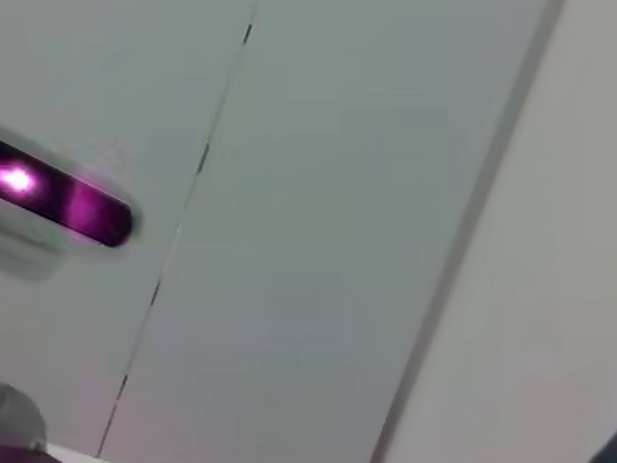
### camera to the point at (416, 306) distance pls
1323 mm.

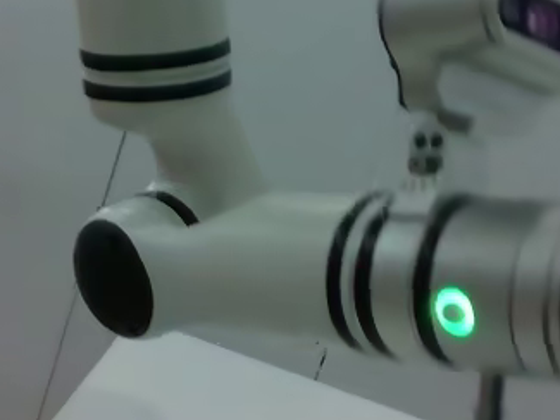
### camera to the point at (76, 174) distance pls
1414 mm.

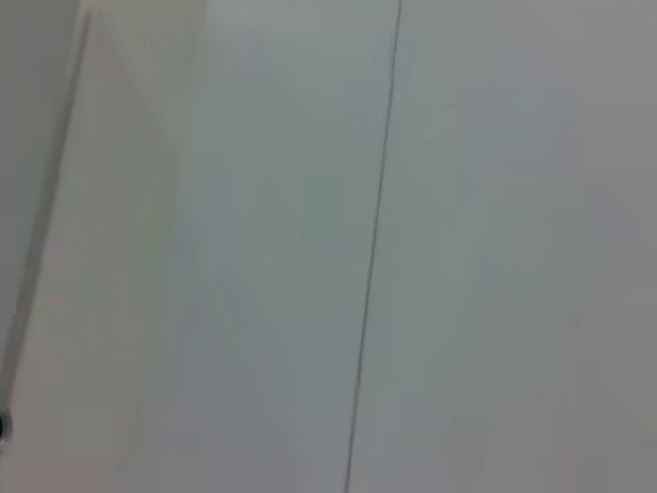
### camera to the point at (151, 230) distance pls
1051 mm.

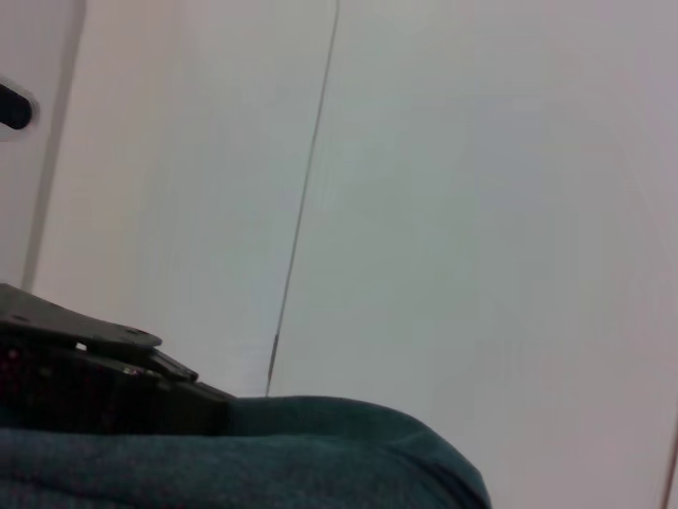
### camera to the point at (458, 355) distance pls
490 mm.

